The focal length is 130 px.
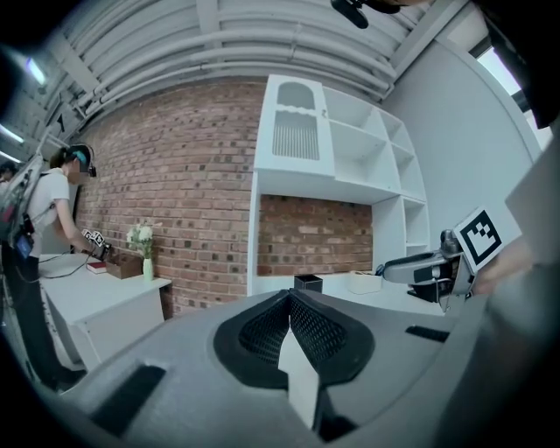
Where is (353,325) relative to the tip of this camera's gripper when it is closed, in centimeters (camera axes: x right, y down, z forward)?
(2.8, -0.1, -5.7)

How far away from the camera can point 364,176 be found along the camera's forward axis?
77.3 centimetres

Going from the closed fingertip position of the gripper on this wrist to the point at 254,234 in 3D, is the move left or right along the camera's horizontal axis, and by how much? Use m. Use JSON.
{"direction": "left", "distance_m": 0.114}

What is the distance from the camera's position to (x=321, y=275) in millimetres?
683

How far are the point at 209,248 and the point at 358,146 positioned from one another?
1031mm

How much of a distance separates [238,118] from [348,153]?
795mm

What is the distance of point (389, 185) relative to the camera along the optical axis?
58.4 cm

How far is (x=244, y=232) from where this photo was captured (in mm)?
702

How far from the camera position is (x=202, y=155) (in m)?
0.71

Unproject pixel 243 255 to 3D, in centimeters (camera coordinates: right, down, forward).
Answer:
(-21.8, 17.0, 68.7)

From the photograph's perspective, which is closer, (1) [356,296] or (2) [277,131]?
(2) [277,131]

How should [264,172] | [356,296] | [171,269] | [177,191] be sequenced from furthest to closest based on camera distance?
[177,191]
[171,269]
[356,296]
[264,172]

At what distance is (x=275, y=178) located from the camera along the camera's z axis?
498 mm

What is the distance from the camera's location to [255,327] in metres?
0.06

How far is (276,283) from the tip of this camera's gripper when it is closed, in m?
0.57

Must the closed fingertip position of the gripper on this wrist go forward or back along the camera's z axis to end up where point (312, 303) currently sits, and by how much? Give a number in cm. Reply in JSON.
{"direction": "back", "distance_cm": 2.7}

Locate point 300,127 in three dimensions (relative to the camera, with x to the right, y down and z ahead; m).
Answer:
(0.067, -0.396, 0.471)

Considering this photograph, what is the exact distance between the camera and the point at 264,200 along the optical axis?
73.4cm

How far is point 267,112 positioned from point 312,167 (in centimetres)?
31.3

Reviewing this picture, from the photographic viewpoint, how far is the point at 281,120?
1.520ft

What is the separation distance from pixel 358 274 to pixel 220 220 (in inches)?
30.83

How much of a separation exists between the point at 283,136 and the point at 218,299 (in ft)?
2.85

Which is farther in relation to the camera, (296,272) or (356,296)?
(296,272)

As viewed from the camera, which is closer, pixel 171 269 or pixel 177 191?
pixel 171 269

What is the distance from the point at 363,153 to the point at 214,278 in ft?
3.80

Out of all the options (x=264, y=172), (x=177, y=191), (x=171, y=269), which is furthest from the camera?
(x=177, y=191)

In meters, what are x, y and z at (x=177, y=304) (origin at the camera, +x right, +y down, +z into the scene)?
(-0.644, 0.491, 0.594)
